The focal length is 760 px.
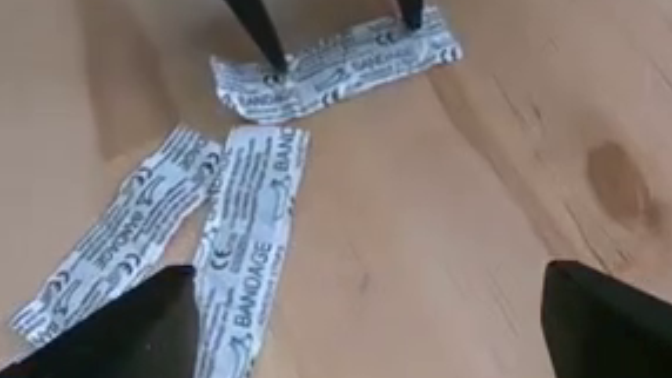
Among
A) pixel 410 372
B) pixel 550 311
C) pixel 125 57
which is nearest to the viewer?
pixel 550 311

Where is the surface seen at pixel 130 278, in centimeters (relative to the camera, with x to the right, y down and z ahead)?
(-6.7, 2.9, 24.6)

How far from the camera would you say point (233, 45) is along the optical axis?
0.926ft

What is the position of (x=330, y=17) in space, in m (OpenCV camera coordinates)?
(-0.002, -0.064, 0.282)

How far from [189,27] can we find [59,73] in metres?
0.053

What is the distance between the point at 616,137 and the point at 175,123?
14.9 cm

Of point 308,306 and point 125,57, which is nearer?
point 308,306

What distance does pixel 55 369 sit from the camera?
7.2 centimetres

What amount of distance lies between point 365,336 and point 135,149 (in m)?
0.107

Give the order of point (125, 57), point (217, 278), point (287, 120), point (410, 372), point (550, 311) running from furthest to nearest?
point (125, 57) → point (287, 120) → point (217, 278) → point (410, 372) → point (550, 311)

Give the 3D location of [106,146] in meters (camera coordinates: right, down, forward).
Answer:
(-0.082, -0.015, 0.271)

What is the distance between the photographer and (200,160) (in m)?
0.262

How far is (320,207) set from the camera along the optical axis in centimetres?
24.8

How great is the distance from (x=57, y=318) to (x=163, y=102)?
8.5 centimetres

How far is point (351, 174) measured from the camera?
0.825 feet

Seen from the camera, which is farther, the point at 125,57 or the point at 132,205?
the point at 125,57

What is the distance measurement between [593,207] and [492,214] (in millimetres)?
30

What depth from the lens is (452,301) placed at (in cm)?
22.8

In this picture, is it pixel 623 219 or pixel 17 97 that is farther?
pixel 17 97

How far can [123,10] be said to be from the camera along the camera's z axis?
29.9cm

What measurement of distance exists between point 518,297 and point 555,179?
0.133 feet

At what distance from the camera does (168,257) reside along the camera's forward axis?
0.248 m

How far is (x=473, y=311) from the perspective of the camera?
0.740 feet
